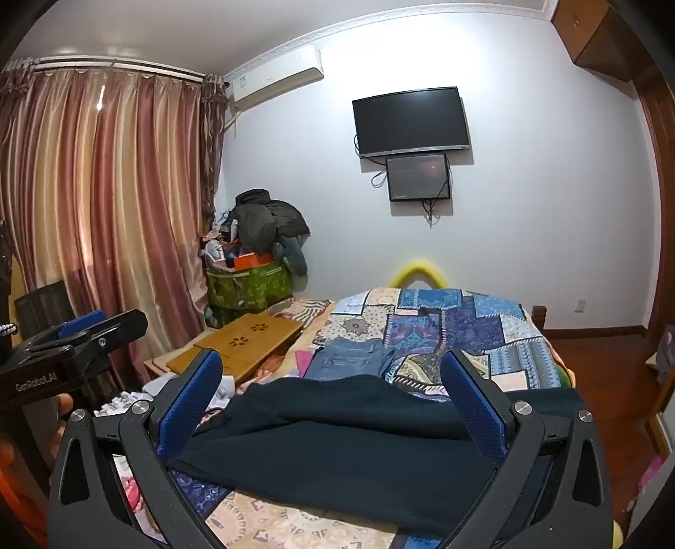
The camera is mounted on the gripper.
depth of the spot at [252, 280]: 1.73 meters.
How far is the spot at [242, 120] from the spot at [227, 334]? Somewhere around 1.95 meters.
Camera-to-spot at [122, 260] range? 1.28 meters, roughly.
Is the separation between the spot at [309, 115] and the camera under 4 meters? yes
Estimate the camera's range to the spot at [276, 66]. 1.54 meters.
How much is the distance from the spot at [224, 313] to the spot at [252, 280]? It's about 0.52 meters.
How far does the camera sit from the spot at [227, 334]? Maybe 1.01 meters.
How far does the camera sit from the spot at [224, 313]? I'd say 2.02 meters.
